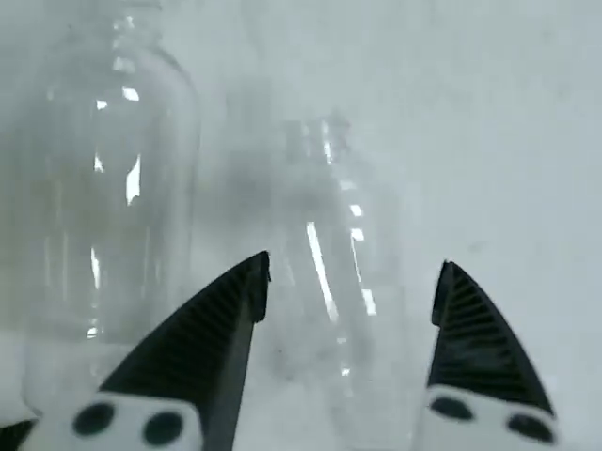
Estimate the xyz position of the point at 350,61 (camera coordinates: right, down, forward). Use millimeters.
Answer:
(16, -64, 165)

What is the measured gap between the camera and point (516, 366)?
0.09 meters

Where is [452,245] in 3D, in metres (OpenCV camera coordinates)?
(0.066, 0.009, 0.196)

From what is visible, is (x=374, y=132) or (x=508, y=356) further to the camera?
(x=374, y=132)

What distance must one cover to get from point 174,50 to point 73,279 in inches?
3.36

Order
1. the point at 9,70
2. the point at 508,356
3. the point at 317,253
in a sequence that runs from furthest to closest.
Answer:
the point at 317,253, the point at 9,70, the point at 508,356

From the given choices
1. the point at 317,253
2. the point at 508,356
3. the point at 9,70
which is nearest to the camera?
the point at 508,356

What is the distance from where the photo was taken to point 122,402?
0.248ft

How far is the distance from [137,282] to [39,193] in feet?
0.14

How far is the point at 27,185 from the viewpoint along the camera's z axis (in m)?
0.14

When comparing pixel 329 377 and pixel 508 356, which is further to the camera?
pixel 329 377

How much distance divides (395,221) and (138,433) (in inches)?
5.39

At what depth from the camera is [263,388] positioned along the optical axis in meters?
0.18

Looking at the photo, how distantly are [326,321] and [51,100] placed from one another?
12.9 centimetres

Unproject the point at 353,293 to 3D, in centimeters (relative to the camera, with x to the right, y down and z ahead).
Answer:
(1.9, 2.9, 18.3)

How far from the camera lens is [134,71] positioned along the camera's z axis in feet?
0.46

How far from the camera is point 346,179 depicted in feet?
0.57

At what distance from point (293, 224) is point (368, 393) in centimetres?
8.9

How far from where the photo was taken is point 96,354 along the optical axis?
5.98 inches

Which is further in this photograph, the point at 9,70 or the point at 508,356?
the point at 9,70

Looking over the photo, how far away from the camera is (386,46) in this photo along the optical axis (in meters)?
0.17

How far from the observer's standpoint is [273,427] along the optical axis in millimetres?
184

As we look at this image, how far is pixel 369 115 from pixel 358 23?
34 mm
